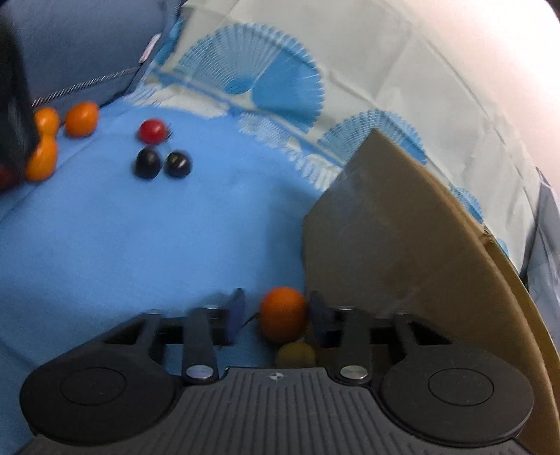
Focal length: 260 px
Prompt: which one is more distant the surface at <118, 116> or the surface at <230, 31>
Response: The surface at <230, 31>.

Prompt: which one is more distant the surface at <447, 302> or the surface at <74, 155>
Response: The surface at <74, 155>.

Prompt: which one is more distant the surface at <98, 300> or the surface at <401, 406>
Response: The surface at <98, 300>.

Prompt: I need the actual distance from the surface at <391, 270> to the surface at <98, 300>, not the on-screen one. A rough figure will do. Say it as you would aloud.
Response: Eighteen centimetres.

Prompt: What's the distance to the surface at <391, 270> from the camera position? A rough figure will do. Say it as you would aloud.
Response: Fourteen centimetres.

